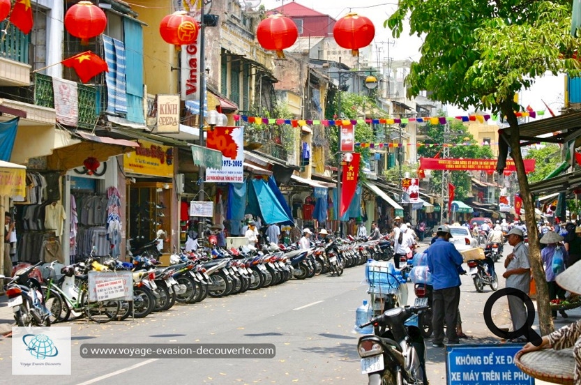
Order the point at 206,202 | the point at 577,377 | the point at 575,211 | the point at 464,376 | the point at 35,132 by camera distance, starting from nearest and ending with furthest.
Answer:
the point at 577,377, the point at 464,376, the point at 35,132, the point at 206,202, the point at 575,211

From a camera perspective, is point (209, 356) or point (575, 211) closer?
point (209, 356)

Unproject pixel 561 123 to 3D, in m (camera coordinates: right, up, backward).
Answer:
(3.63, 0.93, -11.45)

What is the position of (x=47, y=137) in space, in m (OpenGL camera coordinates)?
(-5.64, 1.29, -19.80)

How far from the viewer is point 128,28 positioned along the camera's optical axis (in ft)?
78.4

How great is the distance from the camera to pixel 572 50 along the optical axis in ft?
33.9

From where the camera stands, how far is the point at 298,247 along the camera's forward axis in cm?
2711

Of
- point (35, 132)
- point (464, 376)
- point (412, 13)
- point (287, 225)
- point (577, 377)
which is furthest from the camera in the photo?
point (287, 225)

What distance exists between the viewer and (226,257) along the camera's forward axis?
2044cm

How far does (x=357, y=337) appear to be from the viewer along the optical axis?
43.6 feet

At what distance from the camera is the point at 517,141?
34.8 ft

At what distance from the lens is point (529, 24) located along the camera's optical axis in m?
10.7

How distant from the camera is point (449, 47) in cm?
1079

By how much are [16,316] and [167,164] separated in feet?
50.2

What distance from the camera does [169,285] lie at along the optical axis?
16.7m

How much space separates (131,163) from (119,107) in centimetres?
311

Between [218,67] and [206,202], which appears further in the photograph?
[218,67]

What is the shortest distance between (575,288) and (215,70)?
3024 centimetres

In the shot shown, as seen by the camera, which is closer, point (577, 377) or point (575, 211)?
point (577, 377)

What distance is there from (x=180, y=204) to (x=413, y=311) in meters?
22.6

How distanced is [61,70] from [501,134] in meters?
13.9

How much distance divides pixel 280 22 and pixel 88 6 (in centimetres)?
466

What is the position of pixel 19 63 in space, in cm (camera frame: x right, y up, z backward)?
(-586, 280, -1845)
